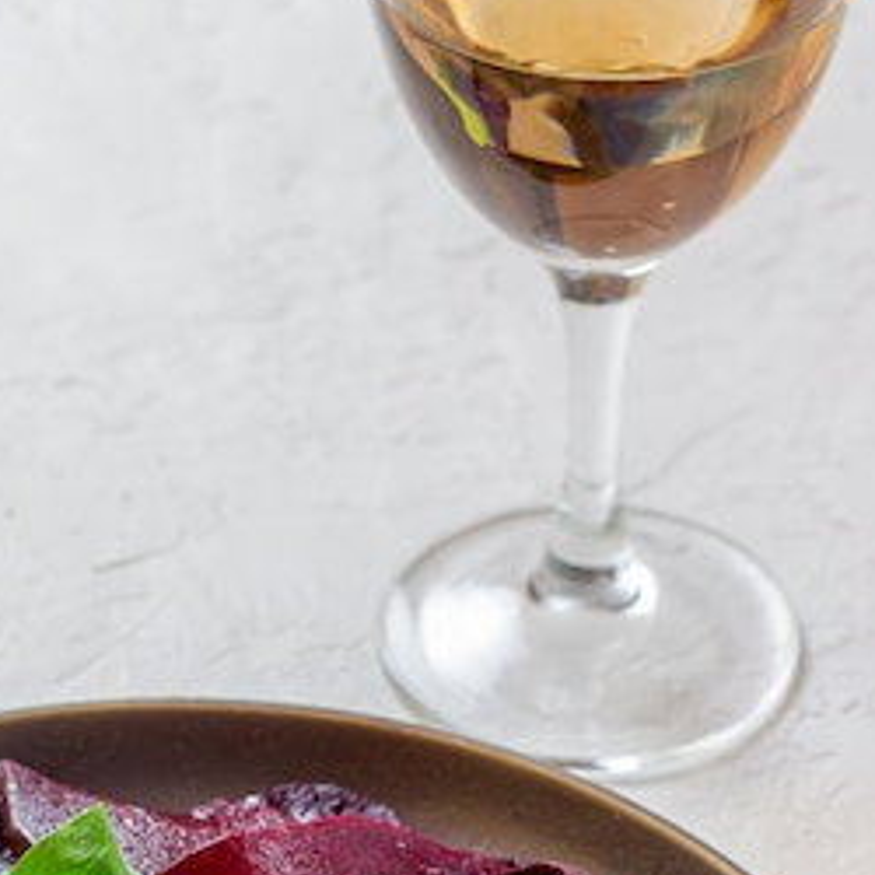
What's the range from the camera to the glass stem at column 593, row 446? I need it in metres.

0.846

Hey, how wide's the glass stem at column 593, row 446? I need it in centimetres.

0.9

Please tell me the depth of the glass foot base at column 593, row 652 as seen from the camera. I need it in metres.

0.864

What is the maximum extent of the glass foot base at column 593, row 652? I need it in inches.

2.9

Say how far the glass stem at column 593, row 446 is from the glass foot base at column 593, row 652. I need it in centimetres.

3.9

